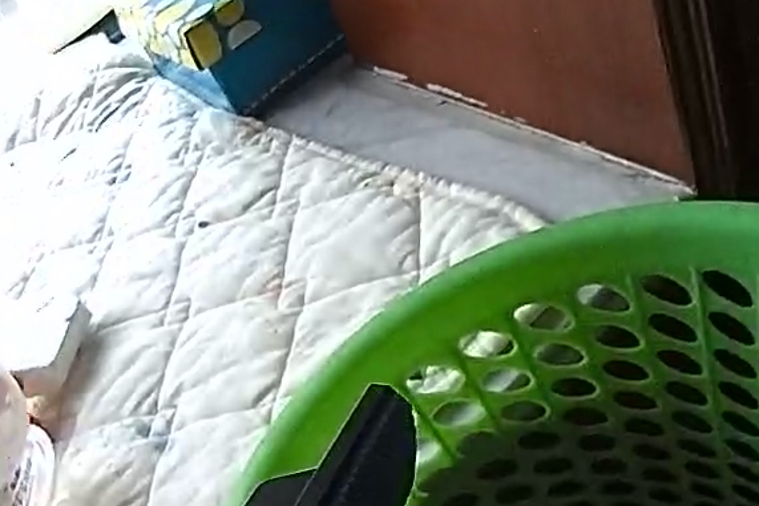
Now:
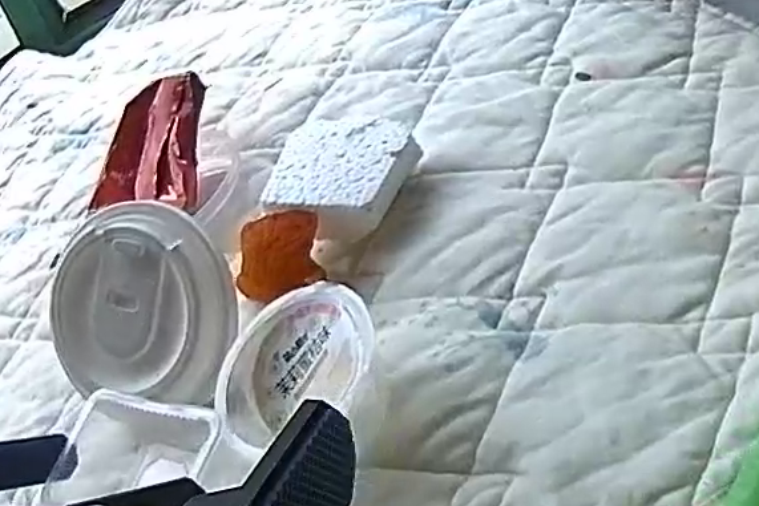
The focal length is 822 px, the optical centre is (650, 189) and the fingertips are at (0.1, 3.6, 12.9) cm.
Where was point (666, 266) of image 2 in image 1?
[251, 365]
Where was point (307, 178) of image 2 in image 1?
[11, 351]
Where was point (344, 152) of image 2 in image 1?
[36, 324]
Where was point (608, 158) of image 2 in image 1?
[215, 289]
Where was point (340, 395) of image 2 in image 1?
[42, 505]
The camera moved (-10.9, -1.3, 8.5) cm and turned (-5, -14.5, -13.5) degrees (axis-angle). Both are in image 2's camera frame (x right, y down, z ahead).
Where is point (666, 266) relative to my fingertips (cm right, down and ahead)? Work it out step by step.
Same point in image 1: (251, 365)
Lens distortion: too large to triangulate
Depth ~ 29.9 cm
Right of the camera = (x - centre x) * depth / focal length = (666 - 650) * 29.9 / 822 = 0.6 cm
Down from the camera = (y - centre y) * depth / focal length = (266 - 189) * 29.9 / 822 = 2.8 cm
From the fingertips = (right, down, depth) - fingertips = (0.6, 2.8, 29.9) - (0.1, 3.6, 12.9) = (0.5, -0.8, 17.0) cm
Between the fingers? no
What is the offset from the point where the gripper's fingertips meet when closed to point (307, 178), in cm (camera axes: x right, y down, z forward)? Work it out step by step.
Same point in image 1: (11, 351)
Lens distortion: too large to triangulate
Depth ~ 33.8 cm
Right of the camera ~ -15.0 cm
Down from the camera ~ -0.5 cm
From the fingertips = (right, down, depth) - fingertips = (-15.0, -0.5, 33.8) - (0.1, 3.6, 12.9) = (-15.1, -4.1, 20.9) cm
Between the fingers? no
